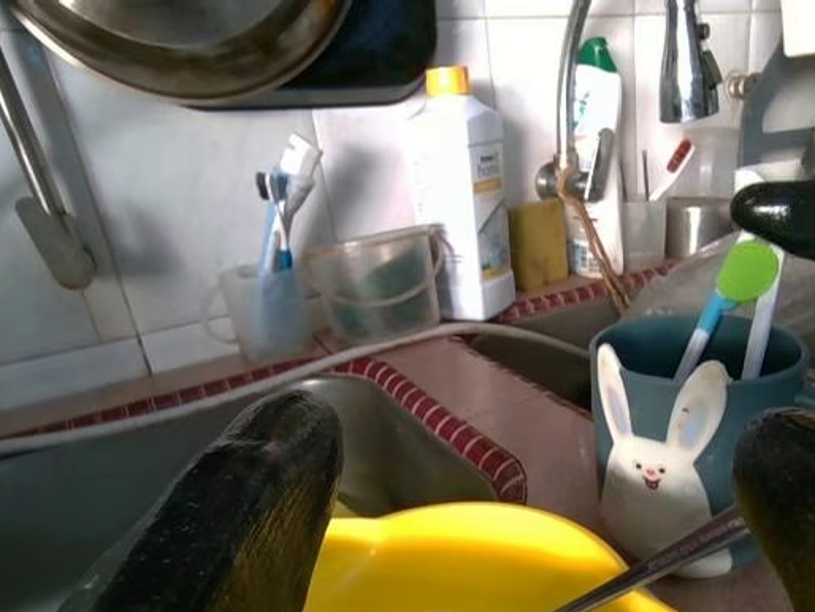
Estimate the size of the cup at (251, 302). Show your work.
Physical size ≈ 9.2 cm
Endpoints: (243, 265), (265, 363)
Size in pixels = √((265 - 243)² + (363 - 265)²) = 100 px
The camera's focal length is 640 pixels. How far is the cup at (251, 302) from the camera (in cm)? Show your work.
Distance from the camera = focal length · physical size / size in pixels = 640 · 9.2 / 100 = 58.9 cm
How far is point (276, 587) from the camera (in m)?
0.075
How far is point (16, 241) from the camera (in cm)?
49.8
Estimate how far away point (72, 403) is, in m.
0.525
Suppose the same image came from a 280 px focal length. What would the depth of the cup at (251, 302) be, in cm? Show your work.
Distance from the camera = focal length · physical size / size in pixels = 280 · 9.2 / 100 = 25.8 cm
